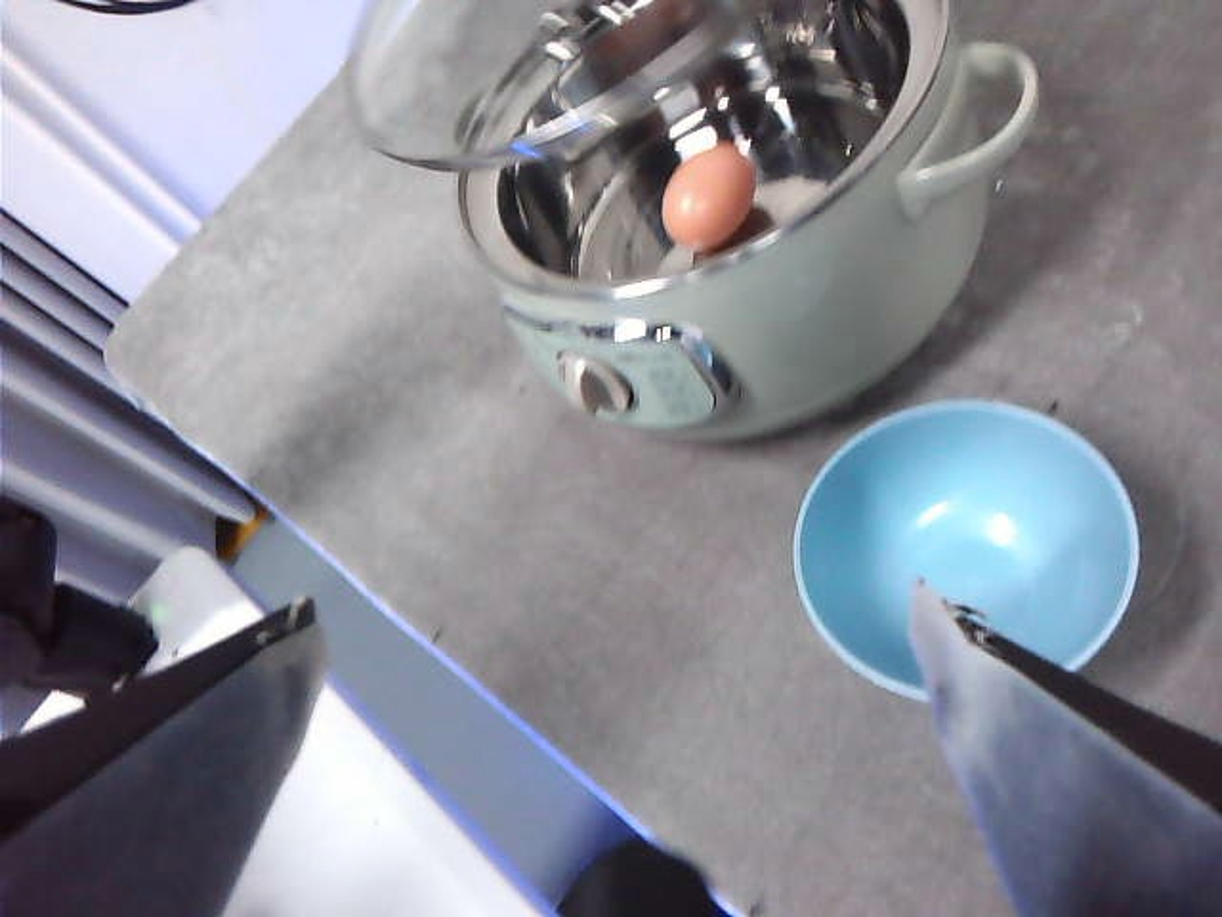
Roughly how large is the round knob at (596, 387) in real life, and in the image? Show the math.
Real size ≈ 3.5 cm
Opposite edges: (560, 372), (630, 401)
Size in the image = √((630 - 560)² + (401 - 372)²) = 76 px
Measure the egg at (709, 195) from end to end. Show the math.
Real size ≈ 5.3 cm
Opposite edges: (672, 239), (743, 157)
Size in the image = √((743 - 672)² + (239 - 157)²) = 108 px
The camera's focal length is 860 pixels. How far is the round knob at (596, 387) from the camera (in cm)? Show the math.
Distance = focal length × real size / size in the image = 860 × 3.5 / 76 = 39.6 cm
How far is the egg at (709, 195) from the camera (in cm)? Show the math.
Distance = focal length × real size / size in the image = 860 × 5.3 / 108 = 42.2 cm
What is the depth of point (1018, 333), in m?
0.413
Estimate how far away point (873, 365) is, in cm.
39.3
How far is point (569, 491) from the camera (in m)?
0.481
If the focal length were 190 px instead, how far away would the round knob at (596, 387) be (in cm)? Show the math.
Distance = focal length × real size / size in the image = 190 × 3.5 / 76 = 8.8 cm
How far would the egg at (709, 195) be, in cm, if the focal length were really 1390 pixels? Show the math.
Distance = focal length × real size / size in the image = 1390 × 5.3 / 108 = 68.2 cm
